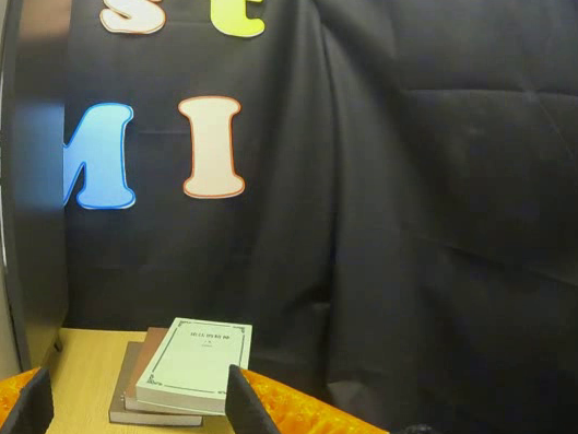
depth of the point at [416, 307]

Roughly 73 cm.

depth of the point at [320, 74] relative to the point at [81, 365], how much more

Just about 32 cm.

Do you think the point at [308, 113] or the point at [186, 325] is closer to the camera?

The closer one is the point at [186, 325].

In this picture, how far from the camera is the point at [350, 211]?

81 cm, roughly.

